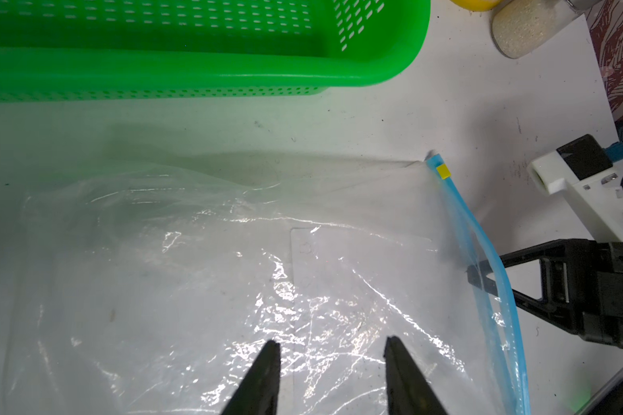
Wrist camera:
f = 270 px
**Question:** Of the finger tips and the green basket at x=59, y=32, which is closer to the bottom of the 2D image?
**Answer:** the finger tips

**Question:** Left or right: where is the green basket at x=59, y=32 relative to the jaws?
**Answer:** left

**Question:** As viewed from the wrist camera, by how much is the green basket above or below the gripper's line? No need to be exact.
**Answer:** up by 101mm

